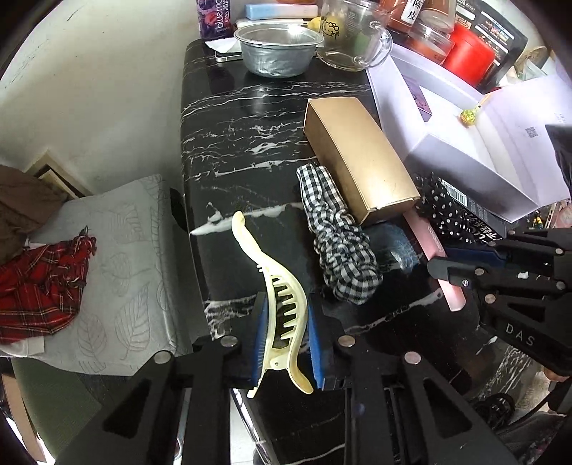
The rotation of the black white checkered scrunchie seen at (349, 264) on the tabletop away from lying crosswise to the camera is 75°.
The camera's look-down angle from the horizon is 70°.
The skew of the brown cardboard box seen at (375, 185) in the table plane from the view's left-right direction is 72°.
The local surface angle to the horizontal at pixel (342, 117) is 2°.
